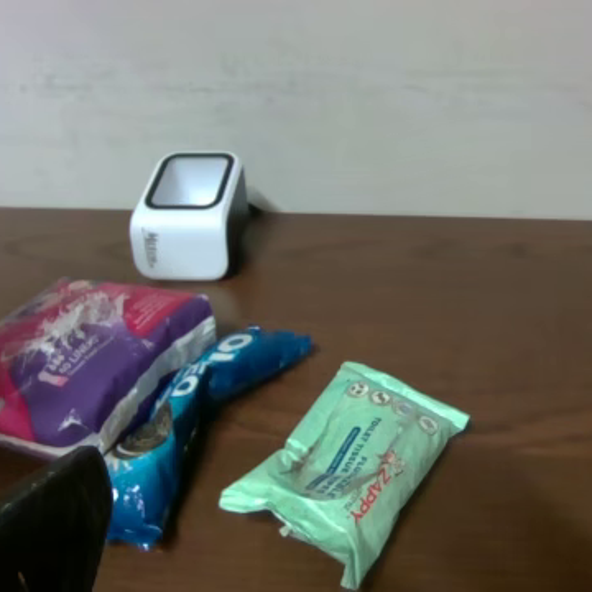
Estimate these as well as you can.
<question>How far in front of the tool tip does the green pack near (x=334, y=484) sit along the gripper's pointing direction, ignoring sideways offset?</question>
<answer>12.4 cm</answer>
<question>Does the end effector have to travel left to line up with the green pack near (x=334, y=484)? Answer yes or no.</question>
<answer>yes</answer>
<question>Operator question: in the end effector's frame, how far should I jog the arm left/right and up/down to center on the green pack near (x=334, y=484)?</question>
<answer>1.7 cm left, then 11.9 cm down</answer>
